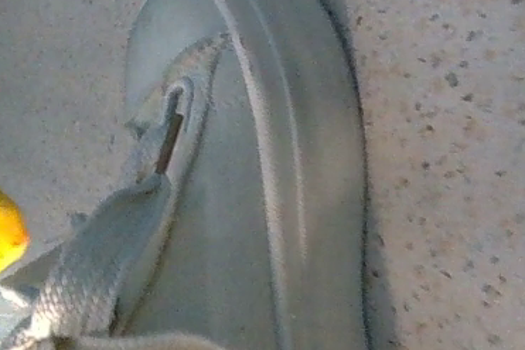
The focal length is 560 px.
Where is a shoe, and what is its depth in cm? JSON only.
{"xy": [200, 306], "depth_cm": 14.3}
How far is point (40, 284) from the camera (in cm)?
15.7
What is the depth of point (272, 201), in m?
0.154
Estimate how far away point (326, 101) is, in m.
0.170
